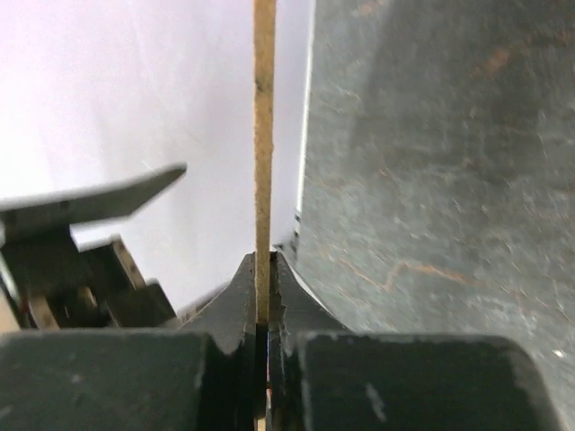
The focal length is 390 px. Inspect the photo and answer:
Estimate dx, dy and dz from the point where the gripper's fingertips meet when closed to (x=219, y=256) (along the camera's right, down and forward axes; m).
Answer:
(-0.109, 0.053, 0.517)

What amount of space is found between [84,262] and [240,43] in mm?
390

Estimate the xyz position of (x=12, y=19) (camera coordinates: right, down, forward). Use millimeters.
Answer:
(-308, -220, 416)

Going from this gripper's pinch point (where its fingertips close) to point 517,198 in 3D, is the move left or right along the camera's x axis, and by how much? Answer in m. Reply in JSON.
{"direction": "right", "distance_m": 0.166}

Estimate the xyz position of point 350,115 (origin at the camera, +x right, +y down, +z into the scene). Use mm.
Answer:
(70, -111, 435)

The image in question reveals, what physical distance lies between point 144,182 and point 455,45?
0.831 feet

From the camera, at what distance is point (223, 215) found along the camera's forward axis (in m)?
0.636

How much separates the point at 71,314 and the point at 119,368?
0.840 feet

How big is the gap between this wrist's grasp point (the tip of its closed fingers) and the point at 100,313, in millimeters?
172

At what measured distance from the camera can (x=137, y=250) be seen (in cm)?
59.8

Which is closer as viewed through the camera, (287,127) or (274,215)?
(287,127)

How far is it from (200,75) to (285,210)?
268mm

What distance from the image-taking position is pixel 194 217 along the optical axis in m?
0.616

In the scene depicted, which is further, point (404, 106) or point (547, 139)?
point (404, 106)

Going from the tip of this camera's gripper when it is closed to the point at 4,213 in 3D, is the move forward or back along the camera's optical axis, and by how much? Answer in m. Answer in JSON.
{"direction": "forward", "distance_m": 0.076}

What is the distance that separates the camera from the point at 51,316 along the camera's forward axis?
0.232 meters

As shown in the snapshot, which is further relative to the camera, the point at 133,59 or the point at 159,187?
the point at 133,59

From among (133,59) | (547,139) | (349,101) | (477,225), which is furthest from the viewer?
(133,59)

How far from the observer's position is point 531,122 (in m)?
0.257

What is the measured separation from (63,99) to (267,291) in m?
0.489

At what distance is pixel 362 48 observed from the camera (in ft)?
1.312

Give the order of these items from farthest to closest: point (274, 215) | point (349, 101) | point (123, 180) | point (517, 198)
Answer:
point (274, 215)
point (123, 180)
point (349, 101)
point (517, 198)

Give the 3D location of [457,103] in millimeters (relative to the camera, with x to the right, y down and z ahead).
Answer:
(131, -86, 305)

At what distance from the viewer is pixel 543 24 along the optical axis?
24.2cm

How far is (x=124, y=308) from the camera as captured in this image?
26.9 centimetres

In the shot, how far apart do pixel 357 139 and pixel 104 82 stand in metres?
0.325

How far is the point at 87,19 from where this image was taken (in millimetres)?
447
